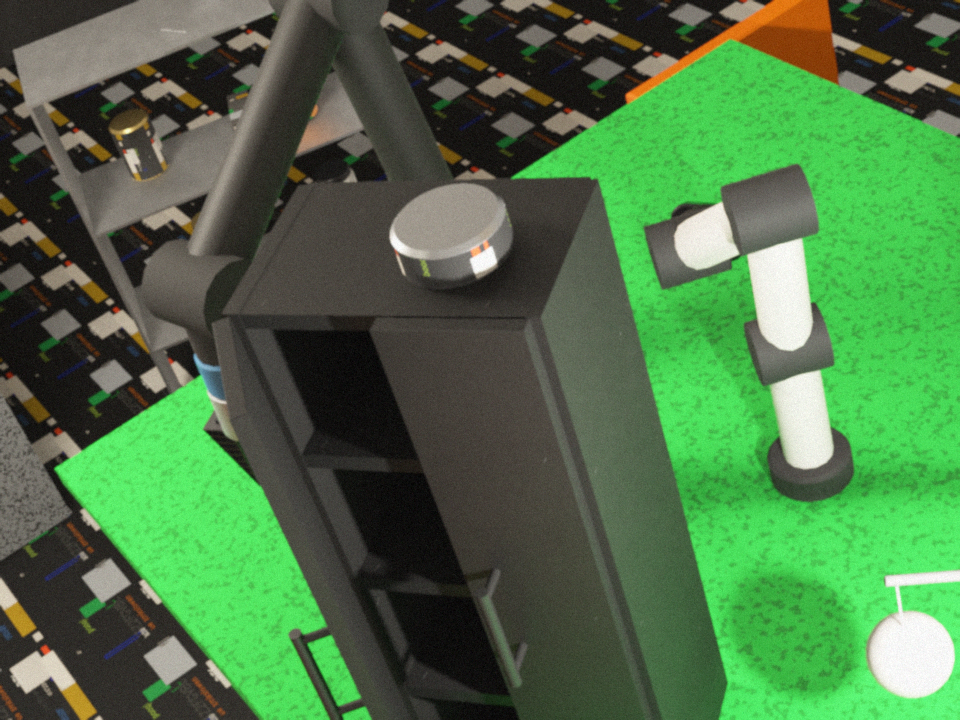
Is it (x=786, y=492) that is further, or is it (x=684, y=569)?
(x=786, y=492)

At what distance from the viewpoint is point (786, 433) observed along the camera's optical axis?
5.844 ft

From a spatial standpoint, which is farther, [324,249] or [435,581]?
[435,581]

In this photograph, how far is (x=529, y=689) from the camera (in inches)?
57.95

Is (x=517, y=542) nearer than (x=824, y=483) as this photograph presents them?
Yes

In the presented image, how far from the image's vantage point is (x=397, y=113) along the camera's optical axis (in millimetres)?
1804

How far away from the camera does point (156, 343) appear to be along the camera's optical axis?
3222 millimetres

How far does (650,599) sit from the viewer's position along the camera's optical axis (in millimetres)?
1431

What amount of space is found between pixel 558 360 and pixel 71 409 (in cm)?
255.3

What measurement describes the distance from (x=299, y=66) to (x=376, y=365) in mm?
395

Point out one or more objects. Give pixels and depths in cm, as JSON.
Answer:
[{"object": "ball", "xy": [909, 654], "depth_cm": 132.0}]

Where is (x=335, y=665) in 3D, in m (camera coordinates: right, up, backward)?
(-0.150, -0.316, -1.811)

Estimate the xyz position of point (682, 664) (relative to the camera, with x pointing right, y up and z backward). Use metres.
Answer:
(0.176, -0.265, -1.521)

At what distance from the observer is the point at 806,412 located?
1.751 m

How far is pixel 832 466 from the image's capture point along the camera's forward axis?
179.5cm

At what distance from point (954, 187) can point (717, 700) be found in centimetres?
81.6

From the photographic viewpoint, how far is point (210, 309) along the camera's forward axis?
1.646m

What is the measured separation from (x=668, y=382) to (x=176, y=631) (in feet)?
4.452
